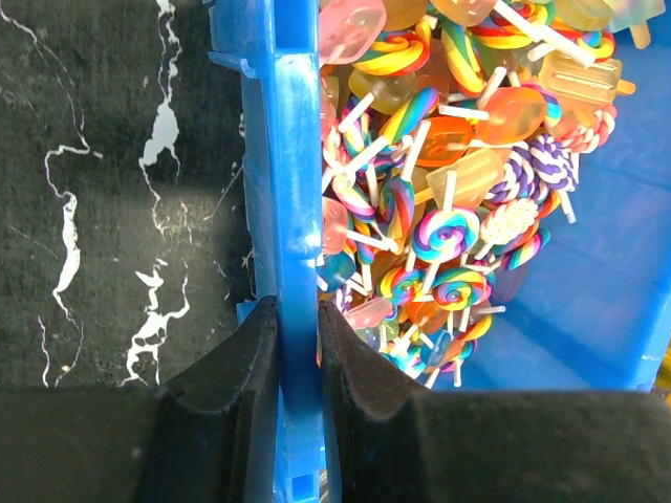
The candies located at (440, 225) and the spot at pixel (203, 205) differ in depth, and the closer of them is the candies located at (440, 225).
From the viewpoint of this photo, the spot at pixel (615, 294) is 193 millimeters away.
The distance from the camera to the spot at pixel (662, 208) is 177 millimeters.
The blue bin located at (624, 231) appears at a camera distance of 188 millimeters.
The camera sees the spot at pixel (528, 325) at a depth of 231 millimeters.
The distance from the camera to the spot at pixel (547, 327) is 222 millimeters.
